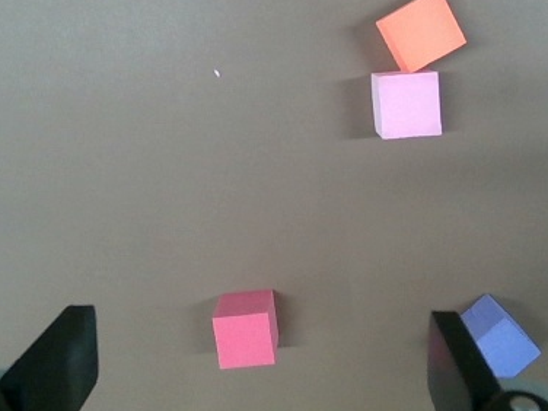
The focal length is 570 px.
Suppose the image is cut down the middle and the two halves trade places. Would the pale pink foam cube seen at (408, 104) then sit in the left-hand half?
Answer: yes
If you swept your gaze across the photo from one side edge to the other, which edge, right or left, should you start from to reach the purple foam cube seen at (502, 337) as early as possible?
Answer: right
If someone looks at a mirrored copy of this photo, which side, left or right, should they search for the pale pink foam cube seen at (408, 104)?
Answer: left
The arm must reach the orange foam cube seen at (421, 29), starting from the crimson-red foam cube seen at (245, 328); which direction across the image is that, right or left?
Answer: right
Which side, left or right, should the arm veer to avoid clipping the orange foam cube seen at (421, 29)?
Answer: left
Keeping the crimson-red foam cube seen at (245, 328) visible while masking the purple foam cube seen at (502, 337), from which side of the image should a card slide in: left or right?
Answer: right
